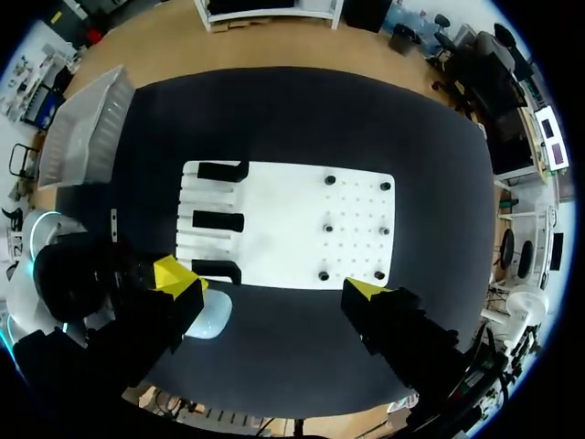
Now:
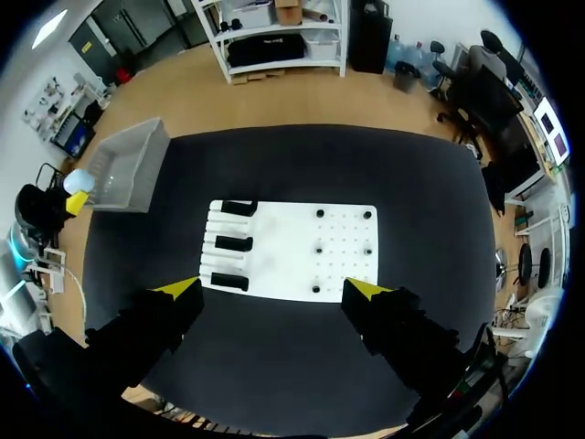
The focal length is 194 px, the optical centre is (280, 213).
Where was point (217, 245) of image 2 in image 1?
[195, 223]
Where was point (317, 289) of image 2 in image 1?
[325, 276]
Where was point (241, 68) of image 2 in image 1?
[222, 15]
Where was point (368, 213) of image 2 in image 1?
[387, 184]
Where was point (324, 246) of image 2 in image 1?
[333, 222]
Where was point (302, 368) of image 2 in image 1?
[304, 358]
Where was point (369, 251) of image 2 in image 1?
[386, 231]
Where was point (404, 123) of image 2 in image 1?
[398, 83]
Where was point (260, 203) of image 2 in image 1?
[251, 164]
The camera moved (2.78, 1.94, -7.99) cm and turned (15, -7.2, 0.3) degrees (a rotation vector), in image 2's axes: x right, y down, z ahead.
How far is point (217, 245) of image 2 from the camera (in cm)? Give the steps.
Match in image 1: (195, 223)
Lens distortion: small
Corrected for the turn = (195, 223) rotated by (-15, 7.2, -0.3) degrees = (220, 275)
Disparity in y = 275 - 245 = 30 px
Pixels from centre = 275 - 213 = 62 px
Depth = (focal length · move down - pixels from centre · move ahead) / disparity = (194 · 1.94 - 62 · (-7.99)) / 30 = (376.36 - (-495.38)) / 30 = 871.74 / 30 = 29.1 cm
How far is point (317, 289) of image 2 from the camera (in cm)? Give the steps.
Match in image 1: (325, 276)
Lens distortion: small
Corrected for the turn = (325, 276) rotated by (-15, 7.2, -0.3) degrees = (361, 343)
Disparity in y = 343 - 289 = 54 px
Pixels from centre = 343 - 213 = 130 px
Depth = (focal length · move down - pixels from centre · move ahead) / disparity = (194 · 1.94 - 130 · (-7.99)) / 54 = (376.36 - (-1038.7)) / 54 = 1415.06 / 54 = 26.2 cm
